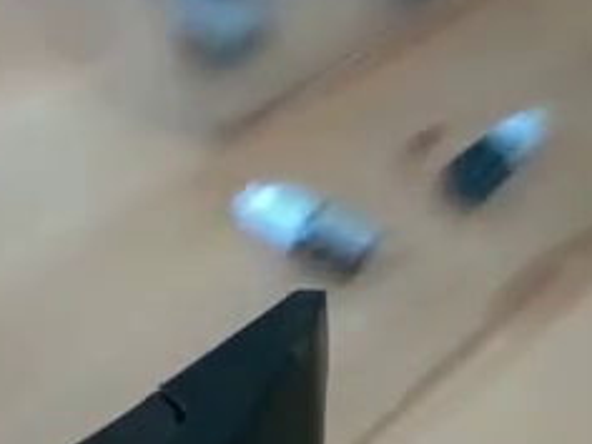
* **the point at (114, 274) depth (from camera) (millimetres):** 280
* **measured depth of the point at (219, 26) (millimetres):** 315
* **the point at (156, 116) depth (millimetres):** 300
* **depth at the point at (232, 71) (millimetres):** 309
